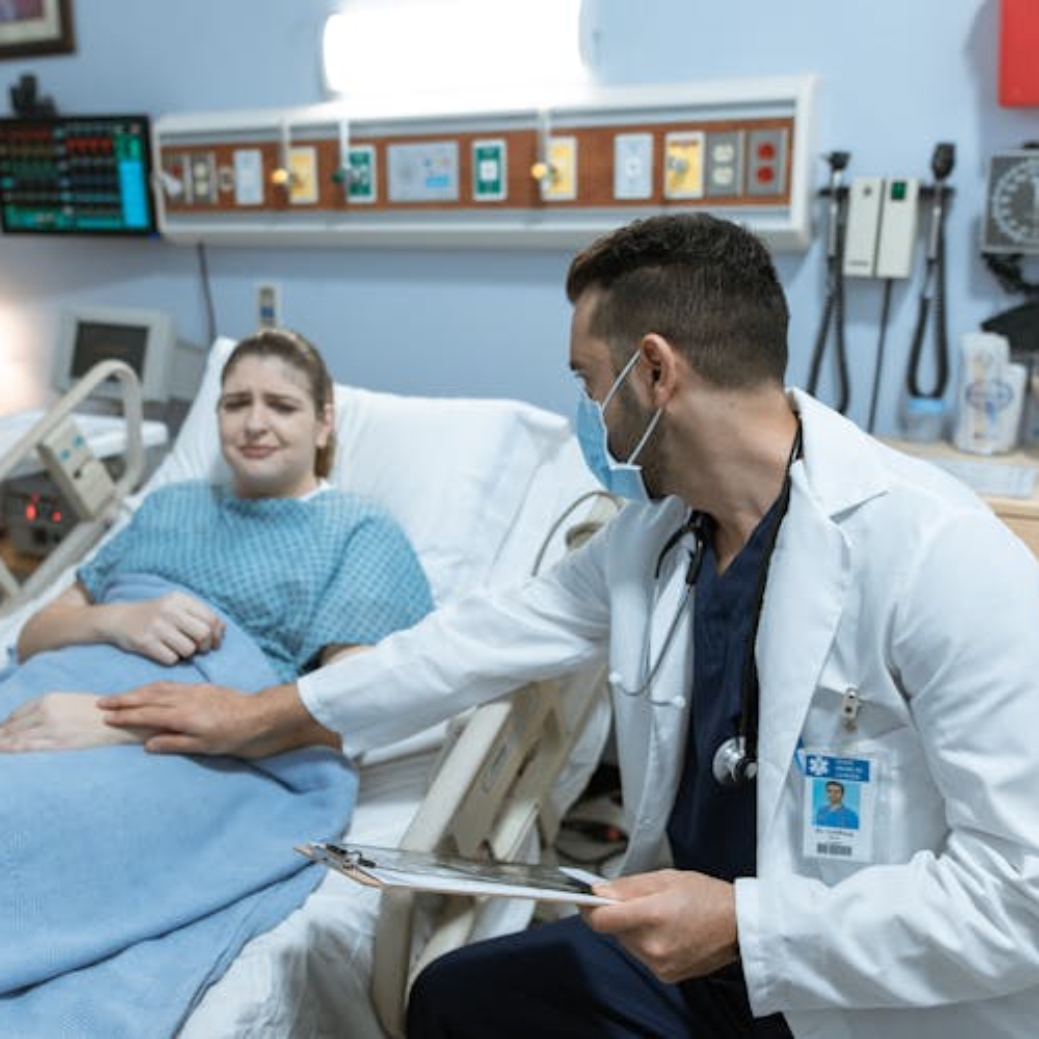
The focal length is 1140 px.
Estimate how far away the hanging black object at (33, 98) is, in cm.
292.2
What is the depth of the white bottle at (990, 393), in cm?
197.7
